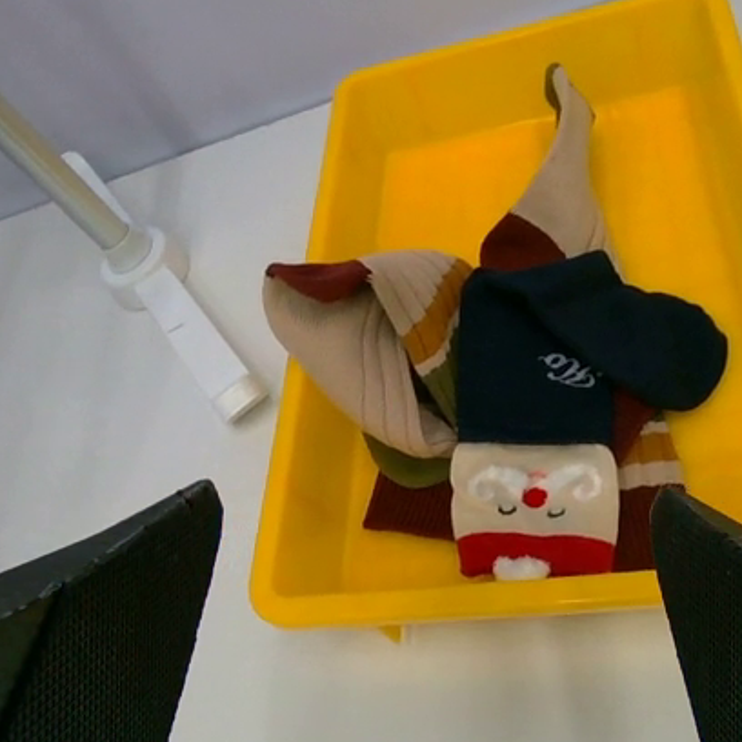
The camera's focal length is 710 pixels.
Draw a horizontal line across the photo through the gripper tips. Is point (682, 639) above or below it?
Below.
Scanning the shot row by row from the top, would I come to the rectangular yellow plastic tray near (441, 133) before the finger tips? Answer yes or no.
Yes.
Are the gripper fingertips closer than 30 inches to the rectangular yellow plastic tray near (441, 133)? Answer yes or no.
Yes.
